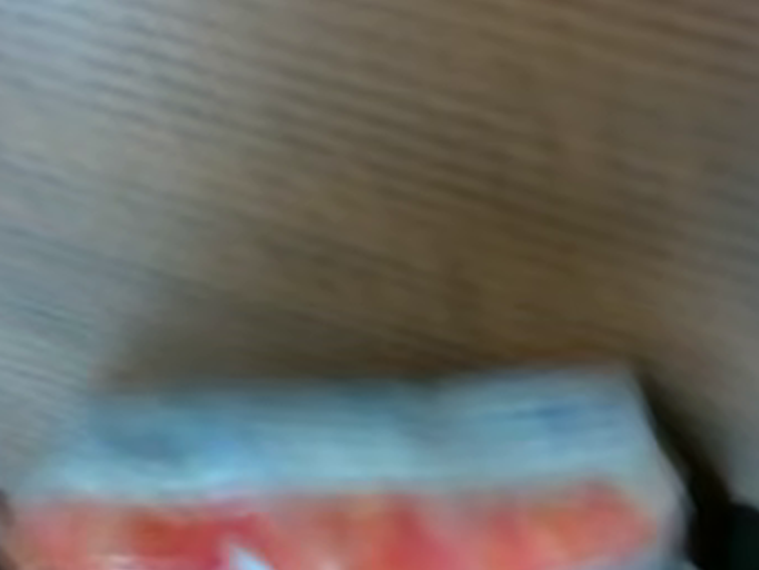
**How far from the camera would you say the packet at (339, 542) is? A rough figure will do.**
0.07 meters

